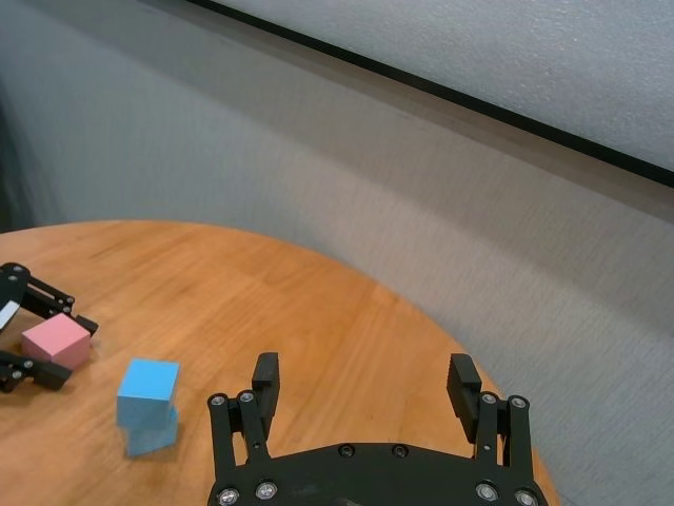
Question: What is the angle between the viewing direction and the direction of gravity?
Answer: 61°

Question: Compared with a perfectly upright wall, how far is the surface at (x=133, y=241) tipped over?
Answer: 90°

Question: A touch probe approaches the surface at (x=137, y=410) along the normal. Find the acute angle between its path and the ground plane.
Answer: 3°

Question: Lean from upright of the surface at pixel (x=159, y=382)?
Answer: 90°

